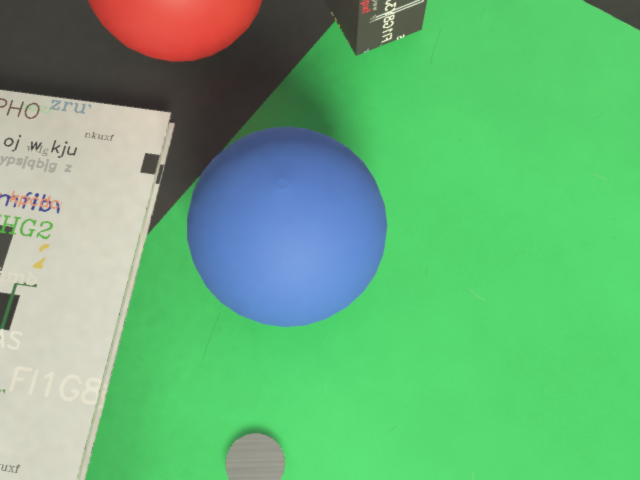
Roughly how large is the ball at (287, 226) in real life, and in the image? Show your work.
True size ≈ 6.3 cm
Edge pixels: (287, 127), (287, 326)
Size in the image = 326 - 127 = 199 px
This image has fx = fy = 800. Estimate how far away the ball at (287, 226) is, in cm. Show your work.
Distance from the camera = focal length · true size / size in the image = 800 · 6.3 / 199 = 25.3 cm
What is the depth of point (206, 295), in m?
0.29
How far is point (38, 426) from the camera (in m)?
0.27
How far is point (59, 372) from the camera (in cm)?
27.3
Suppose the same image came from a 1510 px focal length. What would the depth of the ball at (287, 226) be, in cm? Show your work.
Distance from the camera = focal length · true size / size in the image = 1510 · 6.3 / 199 = 47.8 cm
